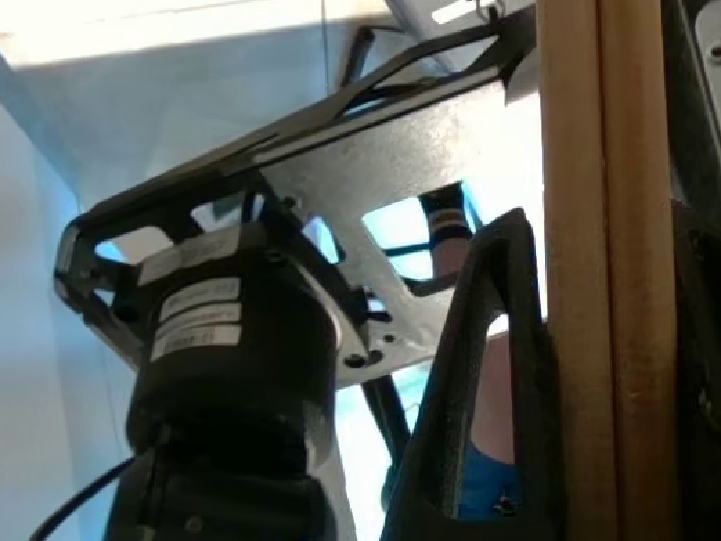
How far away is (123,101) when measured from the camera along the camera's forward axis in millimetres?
1218

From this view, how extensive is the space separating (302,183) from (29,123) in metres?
0.84

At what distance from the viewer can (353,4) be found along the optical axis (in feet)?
3.68

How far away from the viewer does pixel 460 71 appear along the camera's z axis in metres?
0.36

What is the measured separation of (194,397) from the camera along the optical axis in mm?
374

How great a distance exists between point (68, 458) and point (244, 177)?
2.027ft

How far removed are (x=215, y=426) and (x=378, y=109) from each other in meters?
0.14

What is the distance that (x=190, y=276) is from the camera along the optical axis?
1.345 feet

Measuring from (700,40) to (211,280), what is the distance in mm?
225

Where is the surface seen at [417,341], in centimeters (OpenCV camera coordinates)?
(2.9, 3.5, 45.5)

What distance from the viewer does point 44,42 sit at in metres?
1.09

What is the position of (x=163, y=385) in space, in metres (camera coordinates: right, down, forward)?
(-0.077, 0.046, 0.381)

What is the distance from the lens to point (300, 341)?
15.55 inches

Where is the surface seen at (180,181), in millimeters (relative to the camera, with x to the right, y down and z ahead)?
(-75, -38, 409)

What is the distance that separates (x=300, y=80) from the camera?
1.24 meters

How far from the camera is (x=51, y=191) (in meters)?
1.18
